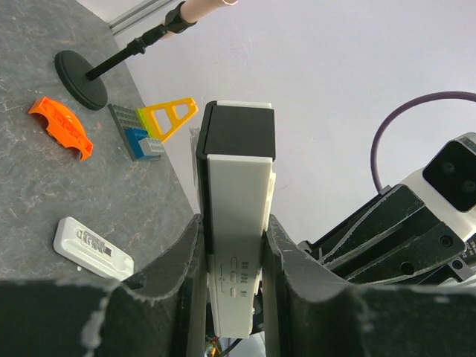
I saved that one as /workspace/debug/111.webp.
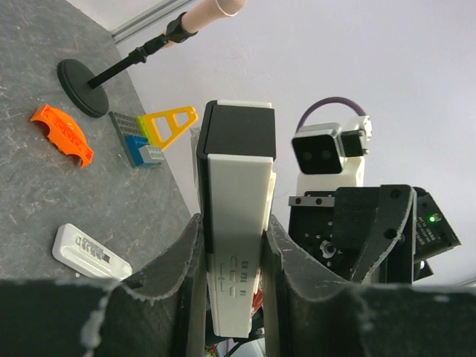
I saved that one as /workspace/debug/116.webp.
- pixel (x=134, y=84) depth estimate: 36 inches
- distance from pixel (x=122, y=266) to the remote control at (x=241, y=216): 16 inches
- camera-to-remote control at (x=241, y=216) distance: 4 inches
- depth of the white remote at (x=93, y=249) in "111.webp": 16 inches
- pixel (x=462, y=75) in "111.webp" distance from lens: 31 inches
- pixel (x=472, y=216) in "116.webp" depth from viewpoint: 32 inches
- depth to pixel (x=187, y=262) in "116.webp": 3 inches
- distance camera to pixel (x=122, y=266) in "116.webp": 18 inches
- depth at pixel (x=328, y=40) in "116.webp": 33 inches
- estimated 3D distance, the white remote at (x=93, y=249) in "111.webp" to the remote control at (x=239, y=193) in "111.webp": 14 inches
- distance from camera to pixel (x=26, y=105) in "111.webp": 17 inches
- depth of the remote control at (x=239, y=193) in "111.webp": 4 inches
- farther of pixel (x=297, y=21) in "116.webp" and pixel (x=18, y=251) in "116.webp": Pixel (x=297, y=21) in "116.webp"
